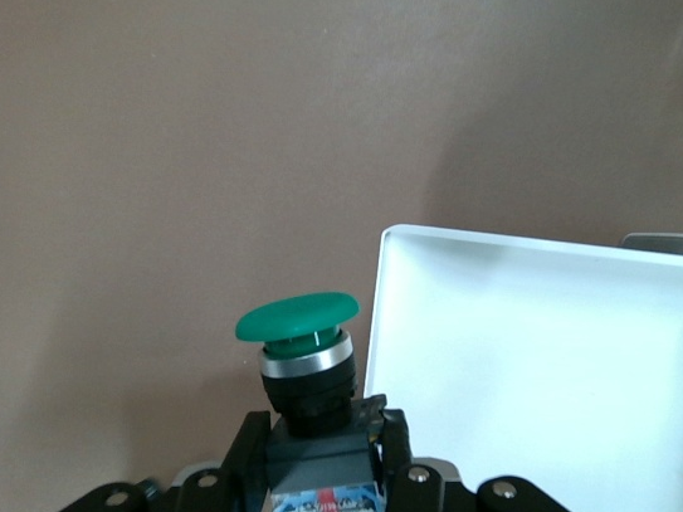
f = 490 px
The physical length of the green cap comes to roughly 3.6 centimeters.
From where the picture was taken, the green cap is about 14.4 centimeters away.
